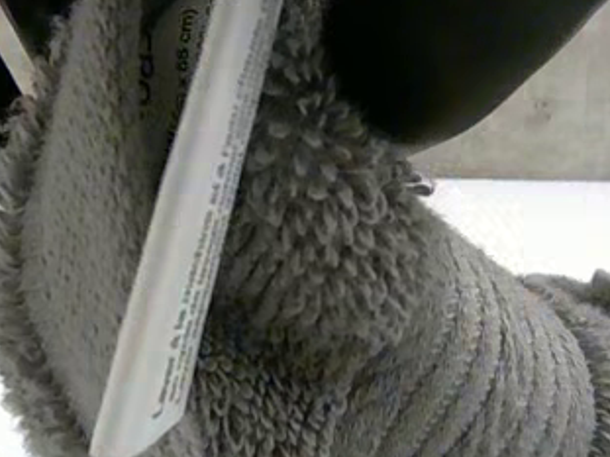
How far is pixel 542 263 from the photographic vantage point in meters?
0.578

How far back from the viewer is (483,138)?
0.772 m

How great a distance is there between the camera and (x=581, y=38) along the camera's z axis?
772mm

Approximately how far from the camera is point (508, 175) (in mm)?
797
